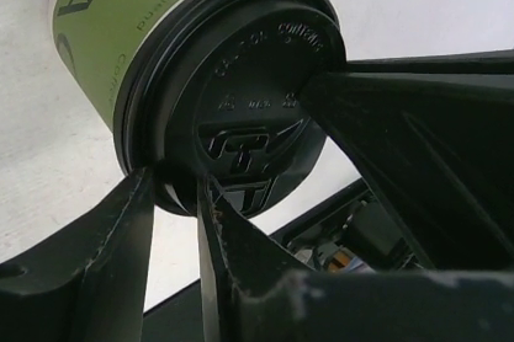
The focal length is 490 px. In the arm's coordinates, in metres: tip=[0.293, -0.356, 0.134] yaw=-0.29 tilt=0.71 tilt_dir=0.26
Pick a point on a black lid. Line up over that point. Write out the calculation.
Black lid: pixel (207, 105)
Where the gripper would land: (170, 179)
Gap right in the picture ≈ 0.013 m
Gap up in the picture ≈ 0.023 m
Picture right, in the arm's axes = (cos(yaw), sin(yaw)) = (cos(-0.29), sin(-0.29)) = (0.958, -0.286)
Picture up, in the arm's axes = (-sin(yaw), cos(yaw)) = (0.286, 0.958)
Move = gap right * picture right + gap up * picture up = 0.013 * (0.958, -0.286) + 0.023 * (0.286, 0.958) = (0.019, 0.018) m
Goal = tip + move = (0.293, -0.356) + (0.019, 0.018) = (0.312, -0.338) m
Distance to move = sqrt(0.019^2 + 0.018^2) = 0.026 m
Lined up before moving (within 0.02 m)? 0.026 >= 0.02, so no
